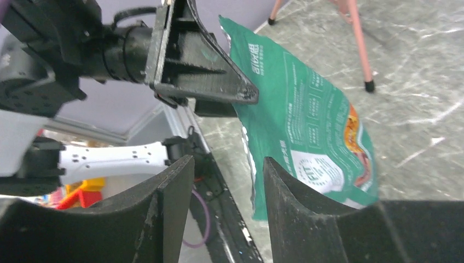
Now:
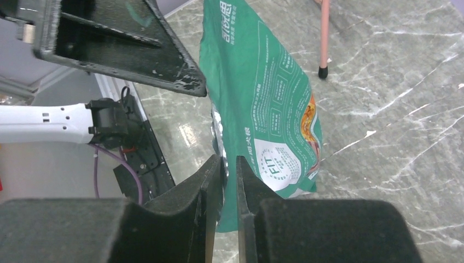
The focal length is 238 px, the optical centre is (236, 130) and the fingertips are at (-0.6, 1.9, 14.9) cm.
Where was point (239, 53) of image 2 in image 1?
[268, 81]
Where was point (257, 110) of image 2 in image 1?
[292, 126]
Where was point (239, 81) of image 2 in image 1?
[271, 103]
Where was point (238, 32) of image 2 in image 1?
[266, 65]
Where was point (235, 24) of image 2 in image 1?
[263, 59]
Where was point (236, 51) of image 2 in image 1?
[265, 80]
